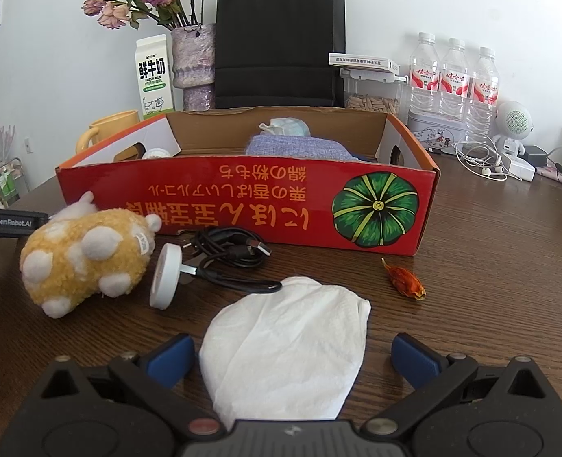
the white tissue at column 286, row 347 distance from the spot at pixel column 136, row 129	0.351 m
camera-nearest of the spot at pixel column 94, row 66 and the white tissue at column 286, row 347	The white tissue at column 286, row 347
depth excess of the spot at pixel column 136, row 129 over the spot at pixel column 379, row 225	0.147 m
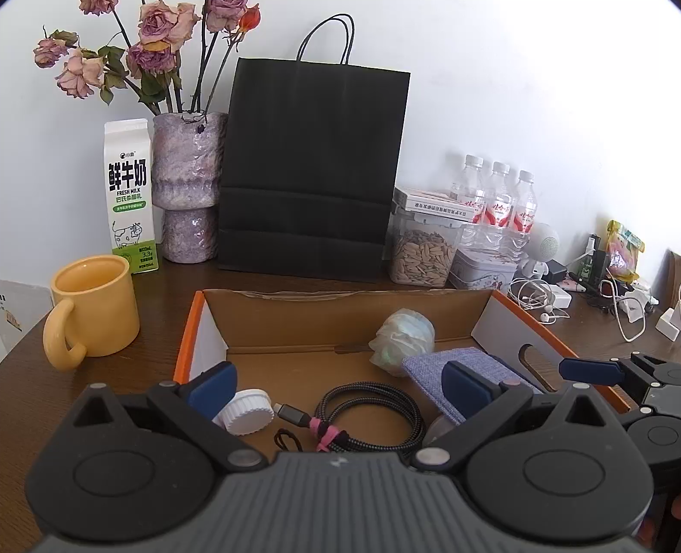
the spot at pixel column 354, row 304 distance from the open cardboard box at column 428, row 307	0.087 m
camera-nearest of the milk carton at column 131, row 196 and the seed jar at column 422, row 256	The milk carton
depth excess of the black paper bag at column 312, row 174 over the spot at pixel column 354, row 304	0.130 m
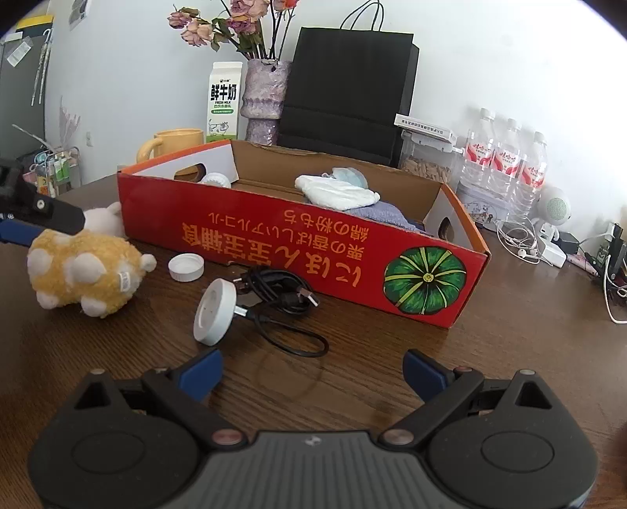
the box at column 274, row 243 distance from the white round plug at column 214, row 309	0.077 m
camera-nearest of the white cap at column 186, row 266 and the white round plug at column 214, row 309	The white round plug
depth excess of the spot at pixel column 152, row 111 over the spot at pixel column 66, row 224	0.715 m
